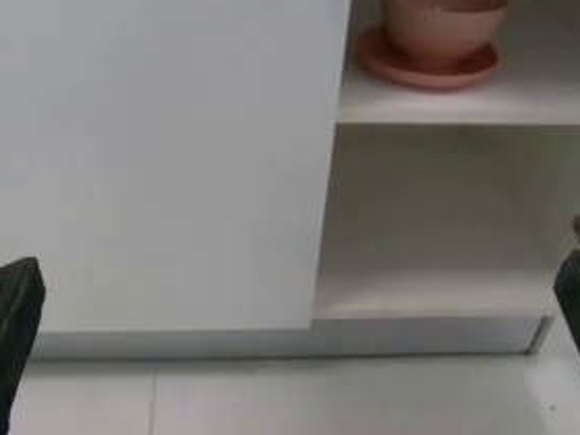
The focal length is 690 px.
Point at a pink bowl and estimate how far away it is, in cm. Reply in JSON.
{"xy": [427, 21], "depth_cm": 76.5}
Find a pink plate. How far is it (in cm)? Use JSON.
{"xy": [380, 59], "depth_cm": 80.3}
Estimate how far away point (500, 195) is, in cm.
109.4
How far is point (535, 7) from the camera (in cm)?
97.7
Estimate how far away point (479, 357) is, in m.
1.020
